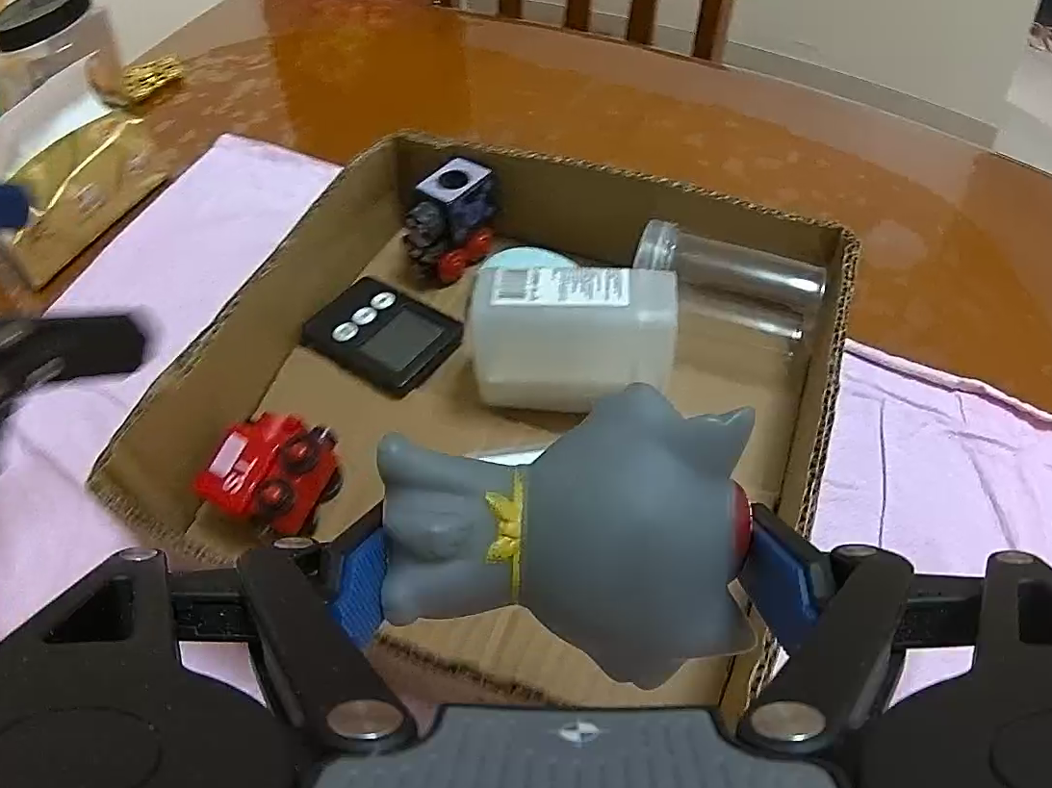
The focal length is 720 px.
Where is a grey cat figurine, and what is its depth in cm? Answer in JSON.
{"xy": [621, 535], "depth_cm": 11.2}
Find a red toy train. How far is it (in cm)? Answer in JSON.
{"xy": [273, 470], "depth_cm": 27.2}
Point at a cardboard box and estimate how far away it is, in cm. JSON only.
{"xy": [246, 366], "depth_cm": 30.5}
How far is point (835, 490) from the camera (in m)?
0.315
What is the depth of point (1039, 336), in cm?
37.8
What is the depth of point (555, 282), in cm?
29.0
